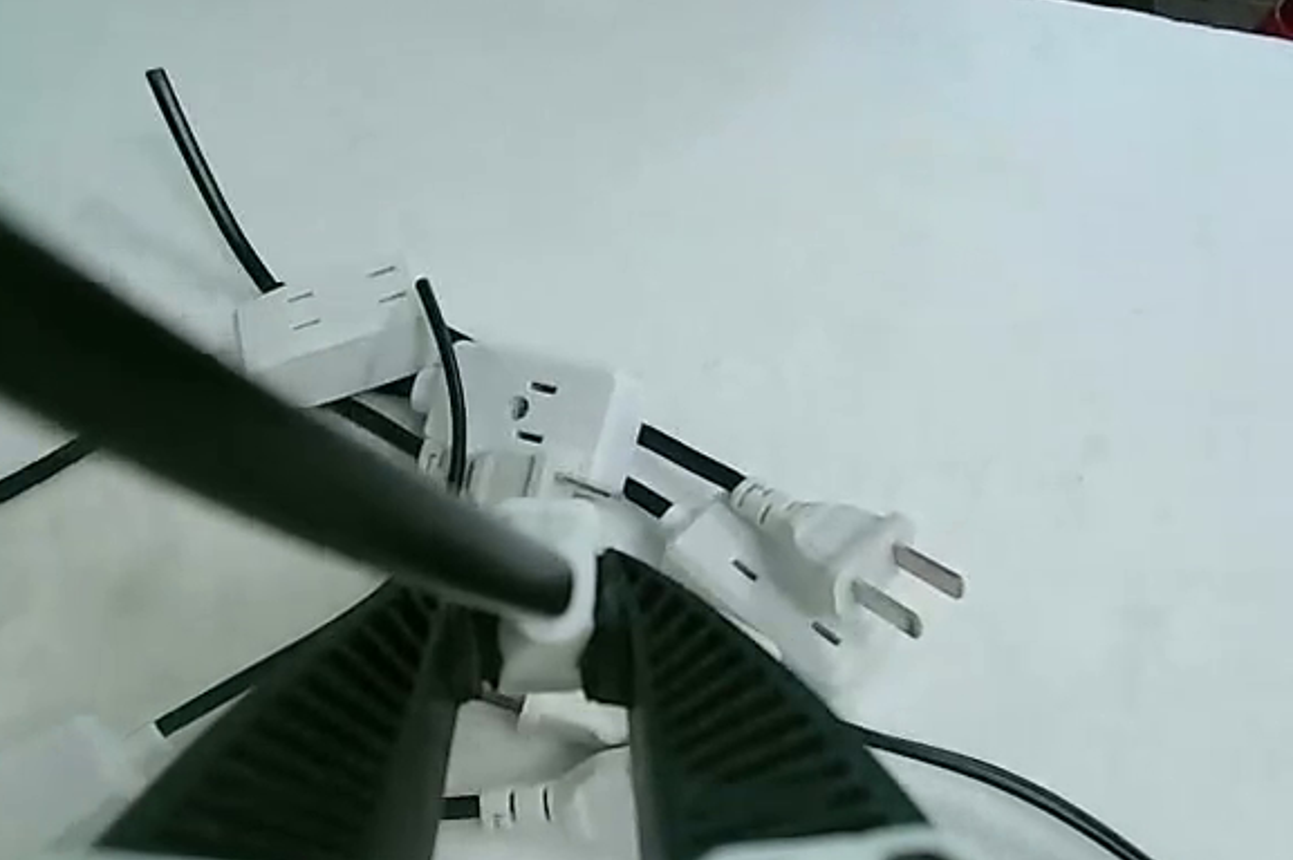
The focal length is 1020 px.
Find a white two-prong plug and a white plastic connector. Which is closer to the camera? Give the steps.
White two-prong plug: pixel (836, 549), depth ≈ 21.2 cm
White plastic connector: pixel (330, 341), depth ≈ 25.0 cm
Depths: 21.2 < 25.0
Closer: white two-prong plug
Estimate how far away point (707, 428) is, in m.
0.271
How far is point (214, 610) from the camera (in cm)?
24.0
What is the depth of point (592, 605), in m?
0.124
